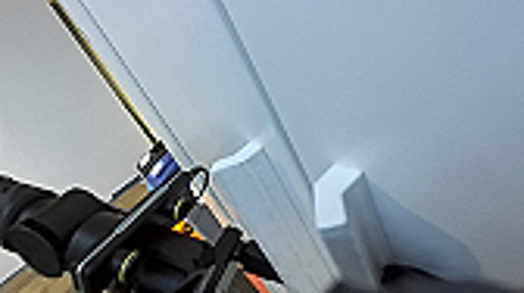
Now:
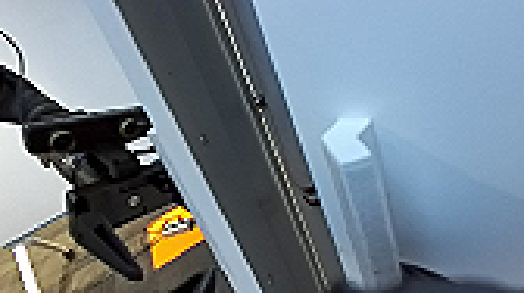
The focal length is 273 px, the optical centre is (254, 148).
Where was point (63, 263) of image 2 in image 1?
out of view
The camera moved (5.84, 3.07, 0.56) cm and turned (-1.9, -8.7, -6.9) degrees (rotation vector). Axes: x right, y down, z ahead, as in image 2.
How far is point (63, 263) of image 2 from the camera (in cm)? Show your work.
Same point in image 1: out of view, so can't triangulate
Depth by eye: about 215.0 cm
